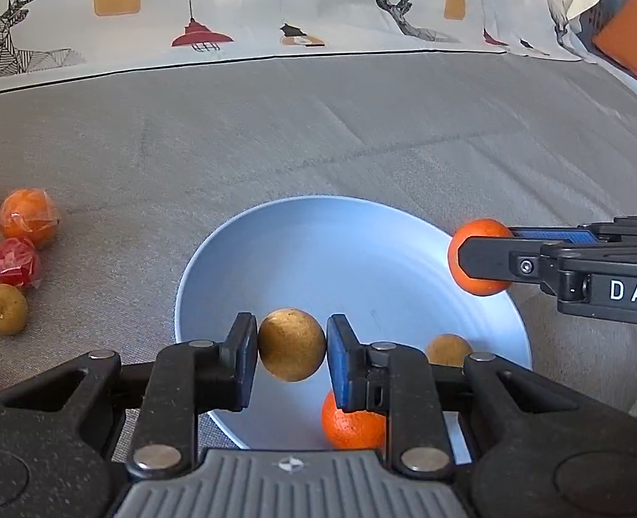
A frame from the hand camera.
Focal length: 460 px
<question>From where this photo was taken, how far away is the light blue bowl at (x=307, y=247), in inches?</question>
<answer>11.4 in</answer>
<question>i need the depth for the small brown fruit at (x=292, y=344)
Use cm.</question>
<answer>14.0 cm</answer>
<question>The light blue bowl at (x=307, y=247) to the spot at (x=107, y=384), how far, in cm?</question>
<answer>21.4 cm</answer>
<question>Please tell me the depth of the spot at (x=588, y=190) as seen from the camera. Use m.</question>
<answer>0.450 m</answer>
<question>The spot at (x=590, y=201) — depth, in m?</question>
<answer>0.435 m</answer>
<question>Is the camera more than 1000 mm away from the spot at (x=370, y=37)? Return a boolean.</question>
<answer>false</answer>
